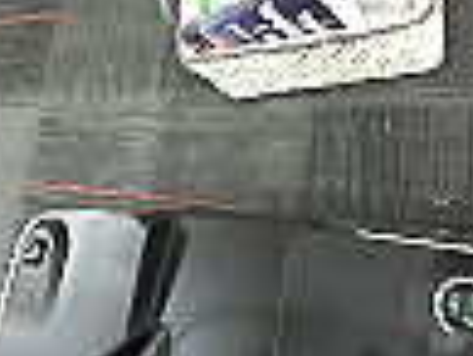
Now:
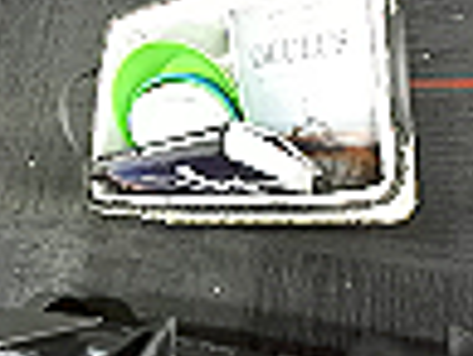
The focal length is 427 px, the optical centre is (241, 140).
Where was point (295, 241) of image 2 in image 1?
[342, 98]
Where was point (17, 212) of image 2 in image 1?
[99, 106]
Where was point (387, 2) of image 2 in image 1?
out of view
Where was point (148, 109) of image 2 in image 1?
out of view
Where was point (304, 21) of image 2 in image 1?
out of view
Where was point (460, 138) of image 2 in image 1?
out of view
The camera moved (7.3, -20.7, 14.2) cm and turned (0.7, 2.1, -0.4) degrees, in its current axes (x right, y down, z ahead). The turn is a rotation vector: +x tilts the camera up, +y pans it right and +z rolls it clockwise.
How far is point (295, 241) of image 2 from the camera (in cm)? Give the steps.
Same point in image 1: (342, 98)
Lens distortion: small
With the camera's turn undone = (342, 98) rotated by (-0.7, -2.1, 0.4) degrees = (326, 104)
Parallax in y = 104 - 241 = -137 px
Pixels from centre = 104 - 140 = -36 px
Depth = (focal length * move down - pixels from centre * move ahead) / parallax = (427 * (-20.7) - (-36) * 14.2) / (-137) = (-8838.9 - (-511.2)) / (-137) = -8327.7 / (-137) = 60.8 cm
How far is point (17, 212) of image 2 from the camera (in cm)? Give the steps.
Same point in image 1: (99, 106)
Lens distortion: small
With the camera's turn undone = (99, 106) rotated by (-0.7, -2.1, 0.4) degrees = (82, 110)
Parallax in y = 110 - 212 = -102 px
Pixels from centre = 110 - 140 = -30 px
Depth = (focal length * move down - pixels from centre * move ahead) / parallax = (427 * (-20.7) - (-30) * 14.2) / (-102) = (-8838.9 - (-426)) / (-102) = -8412.9 / (-102) = 82.5 cm
